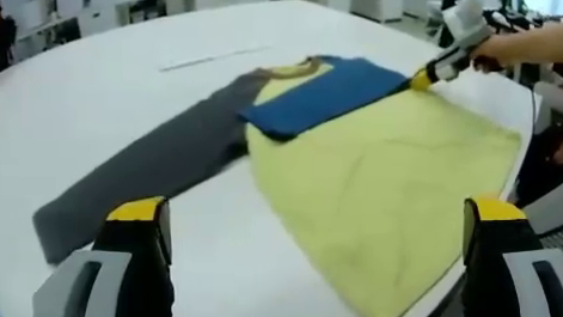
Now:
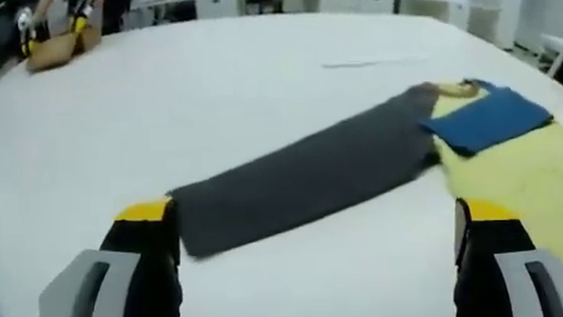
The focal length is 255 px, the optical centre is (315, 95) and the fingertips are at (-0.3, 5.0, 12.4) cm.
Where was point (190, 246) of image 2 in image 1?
[47, 255]
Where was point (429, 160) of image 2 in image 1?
[235, 152]
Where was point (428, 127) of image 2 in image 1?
[243, 116]
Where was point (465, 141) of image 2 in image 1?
[284, 124]
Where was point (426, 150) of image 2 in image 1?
[230, 141]
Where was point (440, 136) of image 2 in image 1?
[254, 124]
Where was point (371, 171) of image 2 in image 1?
[177, 170]
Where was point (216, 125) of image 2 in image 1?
[69, 144]
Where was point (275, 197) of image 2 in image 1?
[99, 205]
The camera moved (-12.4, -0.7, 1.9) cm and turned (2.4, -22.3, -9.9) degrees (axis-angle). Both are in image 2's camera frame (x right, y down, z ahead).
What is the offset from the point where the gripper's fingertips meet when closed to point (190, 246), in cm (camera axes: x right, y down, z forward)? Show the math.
Same point in image 1: (47, 255)
Lens distortion: too large to triangulate
Depth by eye ~ 17.3 cm
Right of the camera ~ -10.8 cm
Down from the camera ~ 13.1 cm
Offset = (right, down, depth) - fingertips = (-10.8, 13.1, 17.3) - (-0.3, 5.0, 12.4) = (-10.5, 8.1, 4.9) cm
Between the fingers? no
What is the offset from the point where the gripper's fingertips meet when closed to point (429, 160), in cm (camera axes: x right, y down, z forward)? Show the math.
Same point in image 1: (235, 152)
Lens distortion: too large to triangulate
Depth by eye ~ 27.7 cm
Right of the camera ~ 13.8 cm
Down from the camera ~ 7.9 cm
Offset = (right, down, depth) - fingertips = (13.8, 7.9, 27.7) - (-0.3, 5.0, 12.4) = (14.1, 2.9, 15.3) cm
Between the fingers? no
